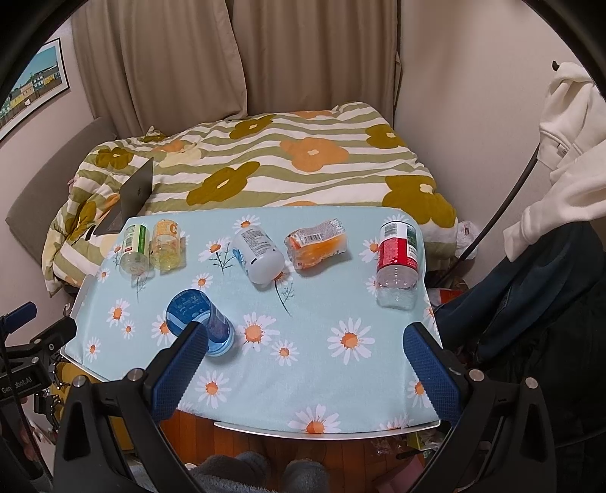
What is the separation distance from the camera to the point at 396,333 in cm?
30.4

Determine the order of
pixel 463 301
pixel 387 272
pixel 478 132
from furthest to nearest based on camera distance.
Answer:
pixel 478 132 → pixel 463 301 → pixel 387 272

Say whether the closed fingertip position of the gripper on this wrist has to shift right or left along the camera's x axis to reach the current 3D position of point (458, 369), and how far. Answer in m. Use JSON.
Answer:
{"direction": "right", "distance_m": 0.059}

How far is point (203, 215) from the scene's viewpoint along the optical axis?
1.549 ft

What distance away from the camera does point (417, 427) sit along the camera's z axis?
0.211 m

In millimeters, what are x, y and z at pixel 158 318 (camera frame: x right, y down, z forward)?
(-249, 103, 332)

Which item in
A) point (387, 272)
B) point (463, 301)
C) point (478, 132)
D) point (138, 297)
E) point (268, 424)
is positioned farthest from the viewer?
point (478, 132)

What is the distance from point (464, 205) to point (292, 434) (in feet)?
3.172

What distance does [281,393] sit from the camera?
0.868 feet

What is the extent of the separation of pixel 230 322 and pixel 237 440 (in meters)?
0.855

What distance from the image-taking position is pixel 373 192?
632mm

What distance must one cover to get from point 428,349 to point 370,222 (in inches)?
14.74

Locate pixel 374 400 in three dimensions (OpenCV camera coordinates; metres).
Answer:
(0.091, 0.183, 0.250)

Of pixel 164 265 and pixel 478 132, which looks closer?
pixel 164 265

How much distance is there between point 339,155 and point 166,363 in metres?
0.987

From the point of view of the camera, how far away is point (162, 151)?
100.7cm

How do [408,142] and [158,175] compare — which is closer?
[158,175]

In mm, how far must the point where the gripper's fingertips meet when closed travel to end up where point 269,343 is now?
202

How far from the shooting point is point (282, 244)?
16.24 inches

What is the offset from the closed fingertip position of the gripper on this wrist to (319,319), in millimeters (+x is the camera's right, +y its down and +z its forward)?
(20, 52, 197)

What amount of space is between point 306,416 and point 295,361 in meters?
0.078

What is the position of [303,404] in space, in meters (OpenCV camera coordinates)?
(-0.001, 0.186, 0.253)

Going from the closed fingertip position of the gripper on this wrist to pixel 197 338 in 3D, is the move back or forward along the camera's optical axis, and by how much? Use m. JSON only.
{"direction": "back", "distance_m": 0.031}

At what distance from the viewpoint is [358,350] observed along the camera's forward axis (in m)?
0.295

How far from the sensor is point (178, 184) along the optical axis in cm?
89.5

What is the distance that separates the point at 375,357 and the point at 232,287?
24.3 cm
